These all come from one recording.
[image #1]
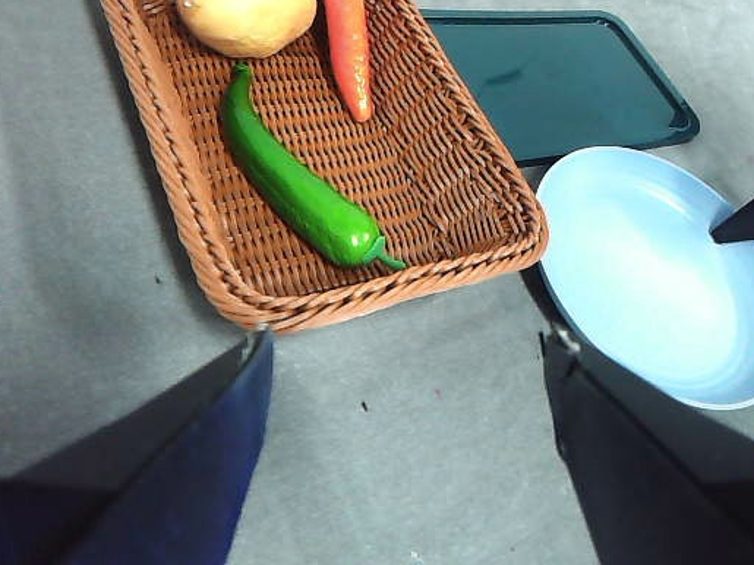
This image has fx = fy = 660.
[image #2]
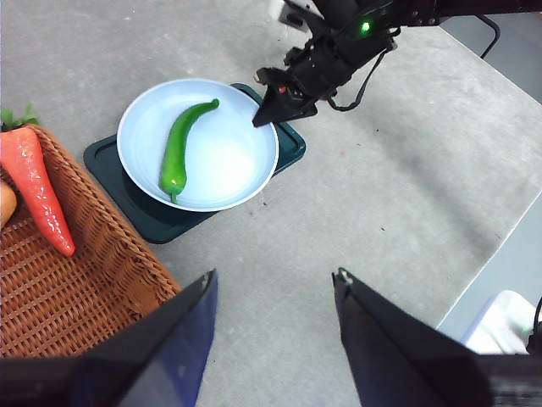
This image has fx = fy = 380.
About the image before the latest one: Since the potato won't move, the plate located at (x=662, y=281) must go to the left in the image to meet it.
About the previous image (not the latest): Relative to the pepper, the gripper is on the right.
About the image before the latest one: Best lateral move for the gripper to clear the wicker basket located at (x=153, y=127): right.
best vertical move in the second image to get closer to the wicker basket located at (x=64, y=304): down
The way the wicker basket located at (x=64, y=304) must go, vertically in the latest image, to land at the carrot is up.
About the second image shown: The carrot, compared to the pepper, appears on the left side in the image.
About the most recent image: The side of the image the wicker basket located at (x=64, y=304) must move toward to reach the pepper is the right.
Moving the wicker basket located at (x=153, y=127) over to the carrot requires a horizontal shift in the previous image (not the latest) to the right.
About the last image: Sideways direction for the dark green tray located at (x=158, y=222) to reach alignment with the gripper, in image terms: right.
